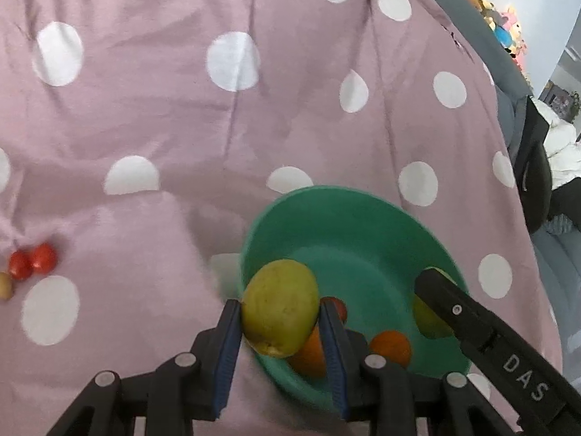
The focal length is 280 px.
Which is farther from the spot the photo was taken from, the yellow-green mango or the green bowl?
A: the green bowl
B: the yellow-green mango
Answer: A: the green bowl
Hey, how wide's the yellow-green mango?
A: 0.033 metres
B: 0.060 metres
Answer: A: 0.033 metres
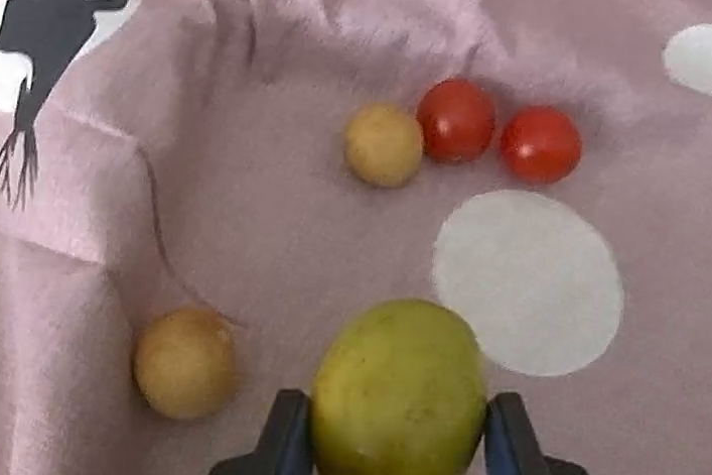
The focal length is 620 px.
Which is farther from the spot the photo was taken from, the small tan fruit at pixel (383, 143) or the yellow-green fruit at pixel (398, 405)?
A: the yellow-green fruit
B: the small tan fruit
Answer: B: the small tan fruit
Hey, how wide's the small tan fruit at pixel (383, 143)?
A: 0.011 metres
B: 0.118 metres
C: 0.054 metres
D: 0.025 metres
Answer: D: 0.025 metres
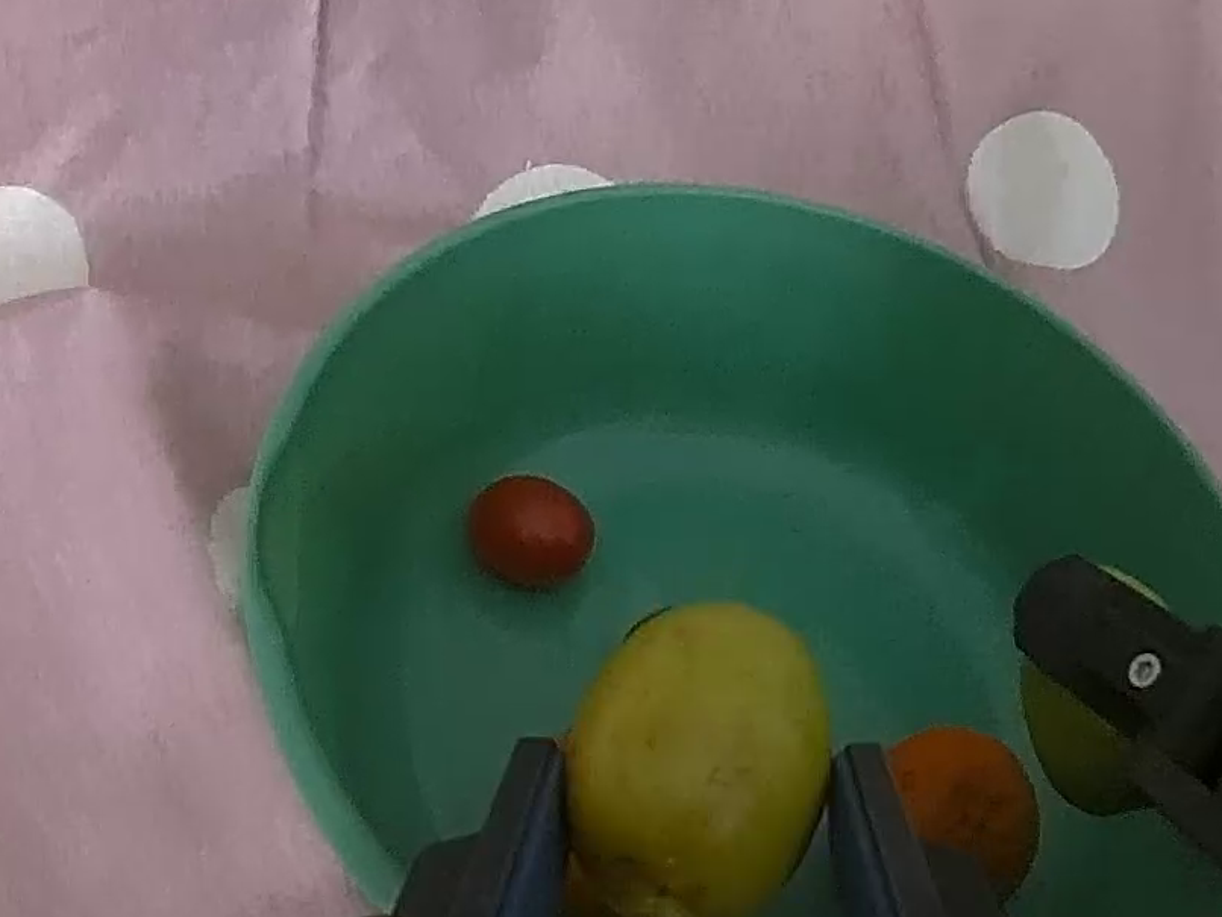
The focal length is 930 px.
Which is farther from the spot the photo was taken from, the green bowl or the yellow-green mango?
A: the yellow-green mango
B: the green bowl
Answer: B: the green bowl
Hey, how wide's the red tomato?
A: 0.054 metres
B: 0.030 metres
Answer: B: 0.030 metres
